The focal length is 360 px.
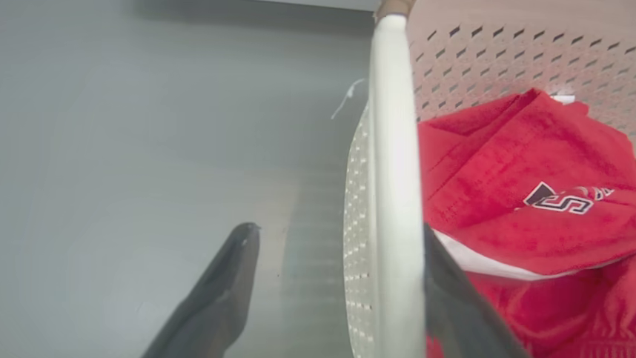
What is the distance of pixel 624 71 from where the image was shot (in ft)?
0.751

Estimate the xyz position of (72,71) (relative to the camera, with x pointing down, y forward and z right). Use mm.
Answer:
(-74, 265, -169)

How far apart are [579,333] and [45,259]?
0.313 m

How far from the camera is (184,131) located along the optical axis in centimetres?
26.9

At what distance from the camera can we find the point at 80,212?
245 millimetres

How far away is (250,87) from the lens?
28.2 centimetres

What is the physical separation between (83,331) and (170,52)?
197mm

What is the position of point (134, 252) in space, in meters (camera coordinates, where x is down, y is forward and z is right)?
(0.048, 0.242, -0.119)

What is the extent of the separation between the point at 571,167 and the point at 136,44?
30.7 cm

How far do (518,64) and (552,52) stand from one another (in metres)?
0.020

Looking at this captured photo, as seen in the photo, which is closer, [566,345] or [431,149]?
[566,345]

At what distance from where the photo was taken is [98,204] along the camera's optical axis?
24.8 cm

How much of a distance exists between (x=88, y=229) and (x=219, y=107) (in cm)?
12.0

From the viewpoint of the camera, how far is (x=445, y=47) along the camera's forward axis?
0.670 feet

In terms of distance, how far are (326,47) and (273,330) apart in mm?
206

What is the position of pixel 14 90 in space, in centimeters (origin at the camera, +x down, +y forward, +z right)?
(-5.9, 25.3, -20.1)

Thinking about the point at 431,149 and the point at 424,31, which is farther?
the point at 431,149

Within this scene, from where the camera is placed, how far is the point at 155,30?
0.279 metres

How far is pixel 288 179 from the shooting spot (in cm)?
25.9

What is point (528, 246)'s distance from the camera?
0.194 m
